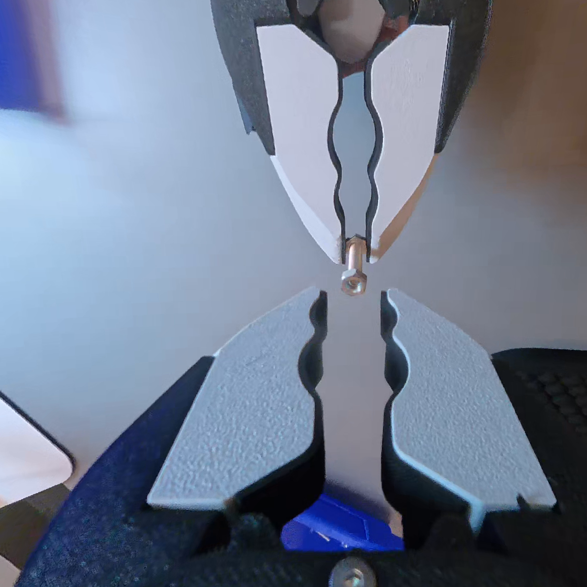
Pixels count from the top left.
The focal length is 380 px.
depth at the spot at pixel [195, 243]	30.9 cm
depth at the spot at pixel [16, 61]	27.5 cm
depth at the spot at pixel [266, 85]	14.7 cm
depth at the spot at pixel [353, 311]	31.7 cm
depth at the spot at pixel [146, 338]	34.7 cm
depth at the spot at pixel [13, 450]	40.5 cm
